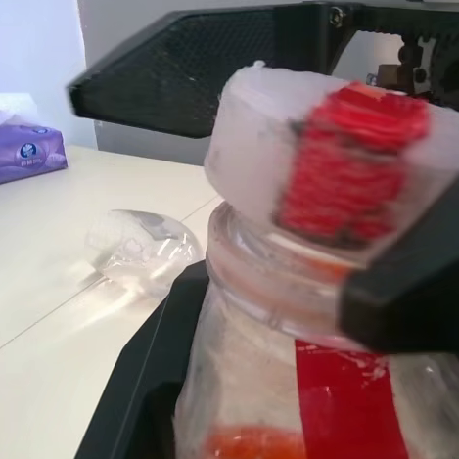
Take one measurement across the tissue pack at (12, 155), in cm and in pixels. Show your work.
Real span ≈ 8.0 cm
Opposite edges: (5, 124), (18, 179)
Span in the image = √((18 - 5)² + (179 - 124)²) = 57 px
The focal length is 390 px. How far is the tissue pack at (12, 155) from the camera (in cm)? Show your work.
Distance = focal length · real span / span in the image = 390 · 8.0 / 57 = 54.7 cm
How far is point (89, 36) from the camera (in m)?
0.71
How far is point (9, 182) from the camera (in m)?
0.54
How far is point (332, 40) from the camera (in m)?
0.10
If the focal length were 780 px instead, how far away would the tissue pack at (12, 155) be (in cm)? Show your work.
Distance = focal length · real span / span in the image = 780 · 8.0 / 57 = 109.5 cm
